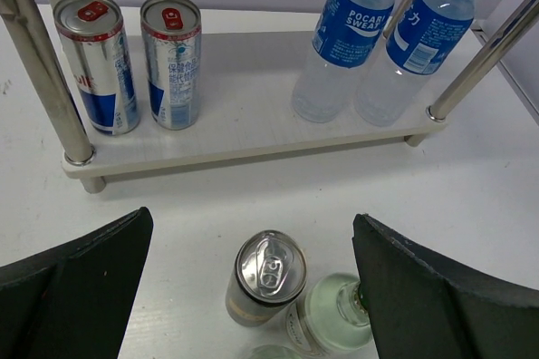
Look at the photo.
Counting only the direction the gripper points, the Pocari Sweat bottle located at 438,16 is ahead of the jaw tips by 10 in.
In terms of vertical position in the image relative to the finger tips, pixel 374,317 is further down.
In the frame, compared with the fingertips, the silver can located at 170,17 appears higher.
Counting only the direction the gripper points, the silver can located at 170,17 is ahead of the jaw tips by 8 in.
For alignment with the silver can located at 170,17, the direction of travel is left.
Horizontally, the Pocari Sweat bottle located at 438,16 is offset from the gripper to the right.
